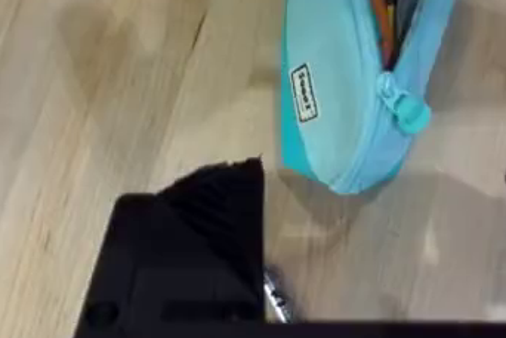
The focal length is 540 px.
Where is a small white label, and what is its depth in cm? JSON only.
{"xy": [304, 92], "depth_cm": 31.7}
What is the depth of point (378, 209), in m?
0.347
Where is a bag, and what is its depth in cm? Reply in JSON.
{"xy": [355, 111], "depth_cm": 27.9}
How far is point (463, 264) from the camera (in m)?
0.336
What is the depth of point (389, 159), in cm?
30.6
